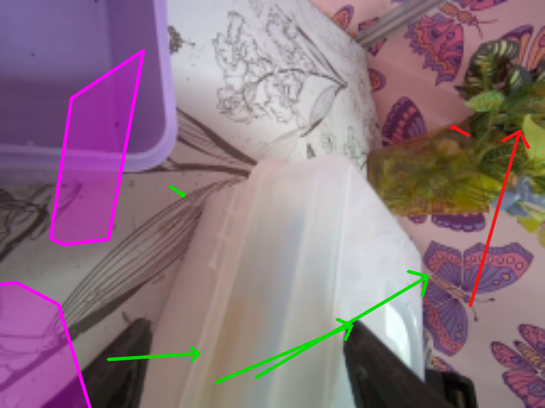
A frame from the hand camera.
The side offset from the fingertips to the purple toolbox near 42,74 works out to 127mm left.
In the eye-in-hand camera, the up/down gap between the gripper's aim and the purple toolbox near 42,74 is 86mm up.
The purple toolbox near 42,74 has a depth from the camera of 146mm.
